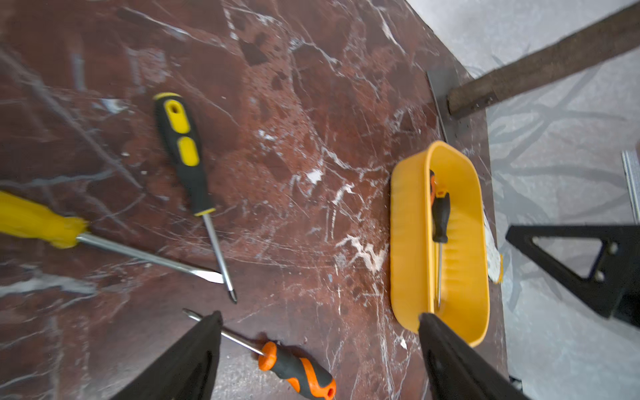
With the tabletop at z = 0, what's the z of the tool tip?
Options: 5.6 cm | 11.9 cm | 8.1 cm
11.9 cm
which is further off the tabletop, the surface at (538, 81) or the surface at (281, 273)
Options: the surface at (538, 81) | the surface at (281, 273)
the surface at (538, 81)
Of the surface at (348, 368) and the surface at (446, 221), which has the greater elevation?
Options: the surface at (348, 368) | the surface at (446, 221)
the surface at (446, 221)
